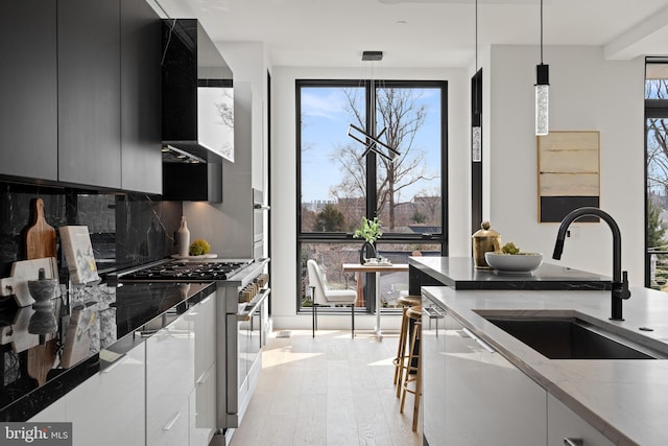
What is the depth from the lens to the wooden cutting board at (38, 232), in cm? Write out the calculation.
Edge pixels: (38, 197), (40, 258)
True span across the line of sight ≈ 24.8 cm
Span in the image = √((40 - 38)² + (258 - 197)²) = 61 px
Focal length ≈ 570 px
Depth = focal length · true span / span in the image = 570 · 24.8 / 61 = 231.7 cm
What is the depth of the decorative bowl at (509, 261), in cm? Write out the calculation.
Edge pixels: (486, 262), (541, 262)
True span across the line of sight ≈ 28.9 cm
Span in the image = 541 - 486 = 55 px
Depth = focal length · true span / span in the image = 570 · 28.9 / 55 = 299.5 cm
